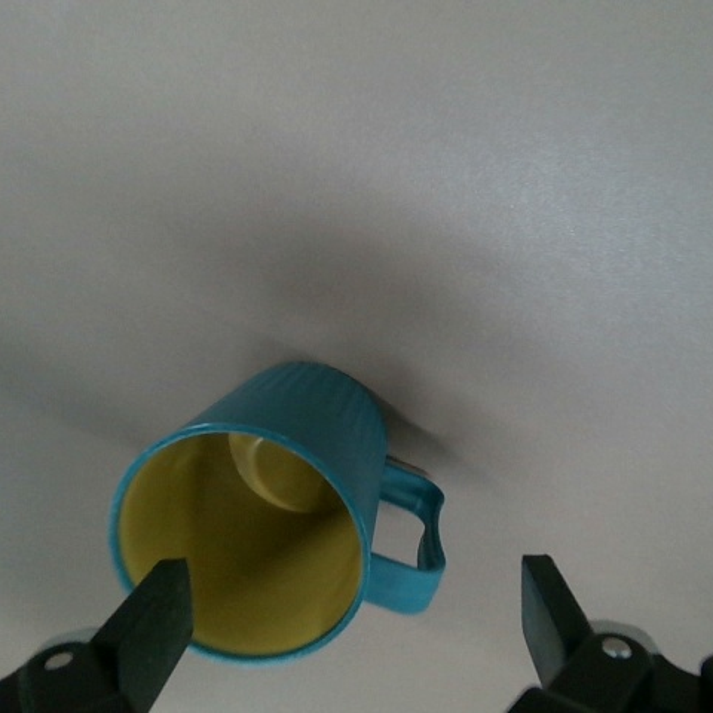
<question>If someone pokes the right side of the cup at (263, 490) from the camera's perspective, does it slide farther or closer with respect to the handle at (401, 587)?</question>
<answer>farther</answer>
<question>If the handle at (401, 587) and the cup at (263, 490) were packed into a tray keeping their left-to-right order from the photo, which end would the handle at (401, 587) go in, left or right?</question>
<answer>right</answer>
